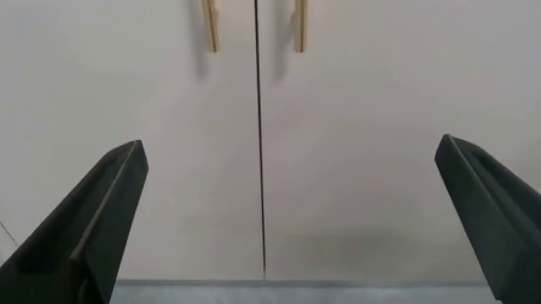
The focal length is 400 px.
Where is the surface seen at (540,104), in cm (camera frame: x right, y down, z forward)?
(30.9, -5.4, 44.9)

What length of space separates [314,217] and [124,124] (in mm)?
299

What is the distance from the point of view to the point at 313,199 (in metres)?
0.56

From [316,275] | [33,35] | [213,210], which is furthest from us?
[316,275]

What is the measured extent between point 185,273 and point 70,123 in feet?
1.14

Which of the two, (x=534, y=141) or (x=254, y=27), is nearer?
(x=254, y=27)

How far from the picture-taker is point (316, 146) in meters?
0.49

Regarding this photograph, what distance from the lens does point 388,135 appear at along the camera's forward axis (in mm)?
477

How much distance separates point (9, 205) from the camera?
1.775ft

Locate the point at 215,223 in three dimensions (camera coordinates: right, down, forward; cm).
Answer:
(-8.2, 10.9, 58.7)

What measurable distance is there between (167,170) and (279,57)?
21.5 centimetres

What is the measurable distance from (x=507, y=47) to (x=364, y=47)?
146 mm

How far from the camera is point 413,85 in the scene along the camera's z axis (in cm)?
42.8

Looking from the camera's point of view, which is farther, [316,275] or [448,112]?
[316,275]

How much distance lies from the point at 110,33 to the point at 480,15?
1.158 feet

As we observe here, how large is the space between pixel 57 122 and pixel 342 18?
1.098 feet

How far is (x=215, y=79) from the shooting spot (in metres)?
0.42

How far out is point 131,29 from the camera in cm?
37.6

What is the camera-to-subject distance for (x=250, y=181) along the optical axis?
0.53 metres

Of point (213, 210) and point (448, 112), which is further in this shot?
point (213, 210)

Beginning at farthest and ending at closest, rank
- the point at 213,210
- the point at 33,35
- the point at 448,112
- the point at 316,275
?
1. the point at 316,275
2. the point at 213,210
3. the point at 448,112
4. the point at 33,35

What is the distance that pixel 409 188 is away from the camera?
0.54m

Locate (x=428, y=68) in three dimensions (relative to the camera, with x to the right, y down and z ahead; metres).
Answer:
(0.165, -0.088, 0.414)
